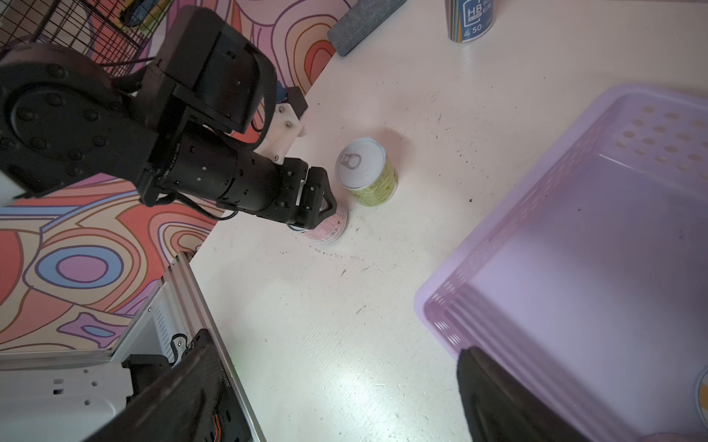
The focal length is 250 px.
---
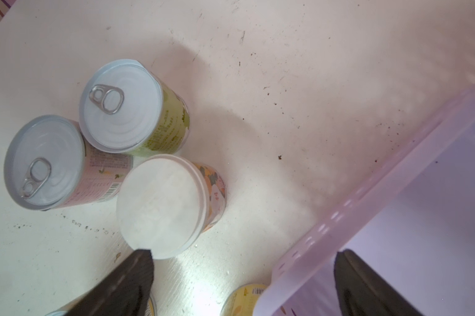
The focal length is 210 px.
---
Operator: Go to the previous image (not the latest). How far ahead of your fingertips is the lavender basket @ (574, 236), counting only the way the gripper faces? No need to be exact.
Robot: Counting only the direction the gripper points, the lavender basket @ (574, 236) is ahead of the jaw tips by 16 cm.
